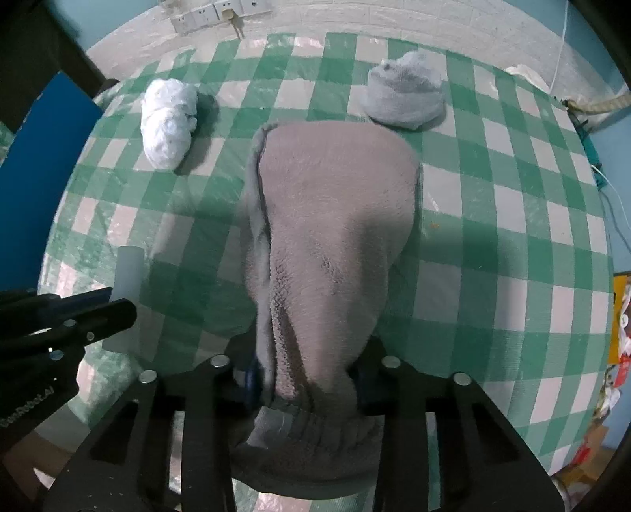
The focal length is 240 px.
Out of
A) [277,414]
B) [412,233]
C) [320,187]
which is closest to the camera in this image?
[277,414]

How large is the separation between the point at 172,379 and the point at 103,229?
6.83 inches

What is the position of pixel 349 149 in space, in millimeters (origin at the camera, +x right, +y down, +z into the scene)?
(25, -61, 128)

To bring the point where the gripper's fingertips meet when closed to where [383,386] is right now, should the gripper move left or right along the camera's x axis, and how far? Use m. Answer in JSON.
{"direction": "right", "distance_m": 0.025}

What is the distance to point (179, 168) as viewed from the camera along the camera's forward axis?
168 mm

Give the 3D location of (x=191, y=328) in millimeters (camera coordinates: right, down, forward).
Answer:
(-71, 46, 136)

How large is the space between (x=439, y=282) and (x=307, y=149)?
0.110 meters

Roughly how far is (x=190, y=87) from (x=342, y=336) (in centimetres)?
21.0

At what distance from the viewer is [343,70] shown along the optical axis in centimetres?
16.7

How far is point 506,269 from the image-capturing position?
12.3 centimetres

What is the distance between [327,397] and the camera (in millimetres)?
78

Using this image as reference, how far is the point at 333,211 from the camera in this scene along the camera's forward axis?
0.109 m

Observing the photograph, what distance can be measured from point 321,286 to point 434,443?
128 millimetres

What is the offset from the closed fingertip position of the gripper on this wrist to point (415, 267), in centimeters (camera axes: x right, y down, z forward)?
(6.4, -2.9, 0.5)

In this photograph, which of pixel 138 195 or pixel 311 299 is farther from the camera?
pixel 138 195

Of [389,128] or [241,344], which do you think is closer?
[241,344]

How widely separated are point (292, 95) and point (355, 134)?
0.268 feet

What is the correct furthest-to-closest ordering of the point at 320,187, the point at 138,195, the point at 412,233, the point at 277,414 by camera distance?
the point at 138,195 → the point at 412,233 → the point at 320,187 → the point at 277,414

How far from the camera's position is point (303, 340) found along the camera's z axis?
0.086 metres

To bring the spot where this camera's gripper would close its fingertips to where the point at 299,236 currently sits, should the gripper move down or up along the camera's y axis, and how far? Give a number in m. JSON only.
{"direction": "up", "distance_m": 0.045}

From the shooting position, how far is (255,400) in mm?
69

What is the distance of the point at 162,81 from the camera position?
0.139 metres

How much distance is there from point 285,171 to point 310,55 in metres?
0.149

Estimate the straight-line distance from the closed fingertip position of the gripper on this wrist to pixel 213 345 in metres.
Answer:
0.059

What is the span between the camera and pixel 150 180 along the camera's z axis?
168mm

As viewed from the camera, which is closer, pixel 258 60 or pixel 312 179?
pixel 312 179

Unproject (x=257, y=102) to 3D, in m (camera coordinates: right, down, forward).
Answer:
(-0.040, -0.129, 0.174)
